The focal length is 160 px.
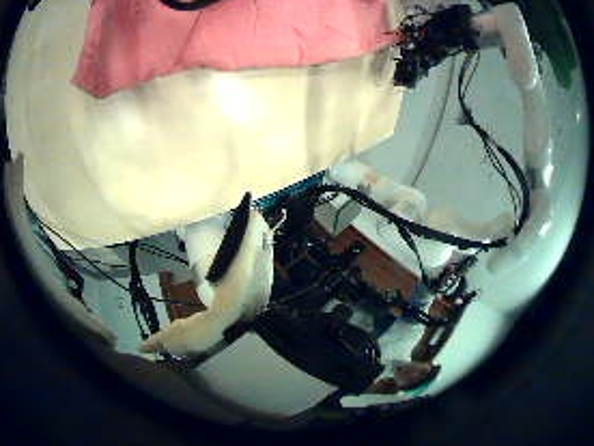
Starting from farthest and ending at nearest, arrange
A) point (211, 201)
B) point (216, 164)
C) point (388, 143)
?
point (388, 143) → point (211, 201) → point (216, 164)

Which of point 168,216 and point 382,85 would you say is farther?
point 382,85

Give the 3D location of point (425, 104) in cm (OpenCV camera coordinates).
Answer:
(84.8, -61.5, 67.3)

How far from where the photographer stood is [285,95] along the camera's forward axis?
211 mm

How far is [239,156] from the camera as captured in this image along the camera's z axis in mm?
257

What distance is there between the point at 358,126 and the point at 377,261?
148.5 centimetres

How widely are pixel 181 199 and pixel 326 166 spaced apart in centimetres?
35.8

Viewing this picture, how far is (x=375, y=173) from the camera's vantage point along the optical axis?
0.45 meters

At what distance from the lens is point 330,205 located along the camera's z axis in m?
1.34

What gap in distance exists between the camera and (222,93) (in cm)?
15.9

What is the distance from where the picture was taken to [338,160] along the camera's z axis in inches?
17.93

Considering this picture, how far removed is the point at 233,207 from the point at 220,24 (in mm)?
324

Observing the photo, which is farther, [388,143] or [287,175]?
[388,143]

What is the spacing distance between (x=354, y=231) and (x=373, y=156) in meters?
0.81

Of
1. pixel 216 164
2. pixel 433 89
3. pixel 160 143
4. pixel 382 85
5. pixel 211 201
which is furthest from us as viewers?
pixel 433 89

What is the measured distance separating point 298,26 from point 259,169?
0.852 feet

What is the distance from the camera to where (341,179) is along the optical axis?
514 millimetres

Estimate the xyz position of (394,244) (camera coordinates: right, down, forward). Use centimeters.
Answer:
(91.2, 28.9, 154.2)

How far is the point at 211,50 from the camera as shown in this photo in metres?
0.09

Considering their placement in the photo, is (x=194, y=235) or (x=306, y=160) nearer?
(x=194, y=235)

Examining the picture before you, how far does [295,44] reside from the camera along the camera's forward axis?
0.12m

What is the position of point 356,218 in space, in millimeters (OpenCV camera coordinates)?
(621, -13, 1776)

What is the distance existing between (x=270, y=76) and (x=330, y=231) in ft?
4.89
